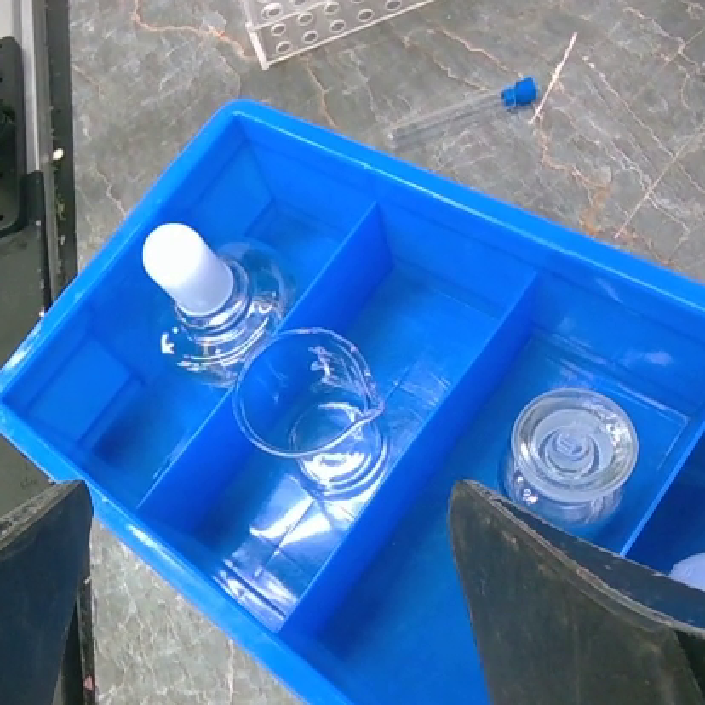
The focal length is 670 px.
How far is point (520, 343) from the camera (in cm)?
30.9
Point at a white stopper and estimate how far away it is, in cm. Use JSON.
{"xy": [183, 264], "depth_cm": 27.8}
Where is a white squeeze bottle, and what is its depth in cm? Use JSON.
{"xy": [232, 293], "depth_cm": 30.7}
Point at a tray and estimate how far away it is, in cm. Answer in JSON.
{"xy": [477, 305], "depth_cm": 33.3}
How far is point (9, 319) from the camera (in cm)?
43.1
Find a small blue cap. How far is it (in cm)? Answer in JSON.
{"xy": [523, 92], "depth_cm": 37.5}
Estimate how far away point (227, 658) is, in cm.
31.7
